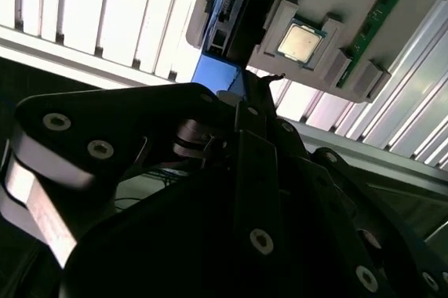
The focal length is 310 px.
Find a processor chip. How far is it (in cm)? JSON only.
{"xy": [301, 39], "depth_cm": 29.0}
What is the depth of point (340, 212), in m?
0.083
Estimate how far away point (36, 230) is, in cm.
8.0
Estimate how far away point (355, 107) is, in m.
0.352
